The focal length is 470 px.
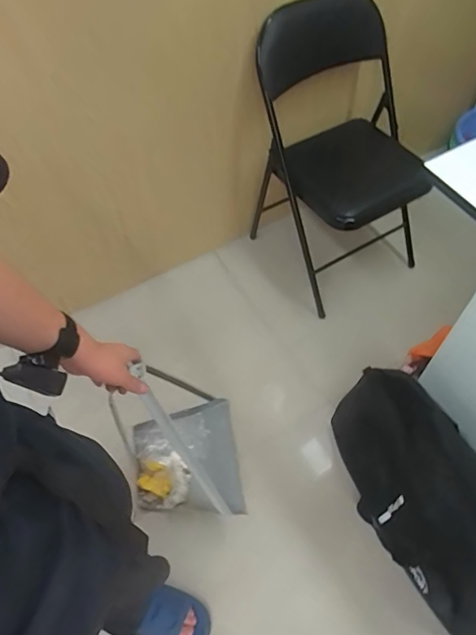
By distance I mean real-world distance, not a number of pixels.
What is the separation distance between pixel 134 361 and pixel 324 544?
2.604ft

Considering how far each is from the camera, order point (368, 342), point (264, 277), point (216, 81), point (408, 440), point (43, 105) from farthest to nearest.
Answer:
point (264, 277) > point (368, 342) > point (216, 81) > point (43, 105) > point (408, 440)

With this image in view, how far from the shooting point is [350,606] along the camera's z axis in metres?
1.144

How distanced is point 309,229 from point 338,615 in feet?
4.153

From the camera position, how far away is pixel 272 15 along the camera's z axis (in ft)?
4.229

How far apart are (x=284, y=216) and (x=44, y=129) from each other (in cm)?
80.2

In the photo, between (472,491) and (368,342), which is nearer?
(472,491)

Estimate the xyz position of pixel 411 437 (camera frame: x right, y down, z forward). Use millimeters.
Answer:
(408, 283, 1078)

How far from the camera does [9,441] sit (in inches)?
14.14

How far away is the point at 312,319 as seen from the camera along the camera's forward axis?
1650mm

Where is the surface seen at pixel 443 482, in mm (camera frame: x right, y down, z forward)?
(451, 361, 996)

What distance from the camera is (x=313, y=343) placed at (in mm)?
1593

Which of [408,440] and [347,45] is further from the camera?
[347,45]

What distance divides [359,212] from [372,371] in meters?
0.455

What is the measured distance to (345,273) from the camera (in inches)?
68.95

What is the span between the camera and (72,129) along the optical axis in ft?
4.109

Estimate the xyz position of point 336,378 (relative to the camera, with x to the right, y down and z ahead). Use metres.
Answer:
(0.318, 0.199, 1.497)

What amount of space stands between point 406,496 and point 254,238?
1078 millimetres

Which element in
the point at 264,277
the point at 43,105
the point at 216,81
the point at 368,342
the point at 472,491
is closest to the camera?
the point at 472,491

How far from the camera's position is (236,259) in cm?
176.2

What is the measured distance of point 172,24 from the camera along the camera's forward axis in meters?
1.186

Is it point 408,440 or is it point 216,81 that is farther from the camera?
point 216,81

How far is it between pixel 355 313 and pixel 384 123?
0.640m
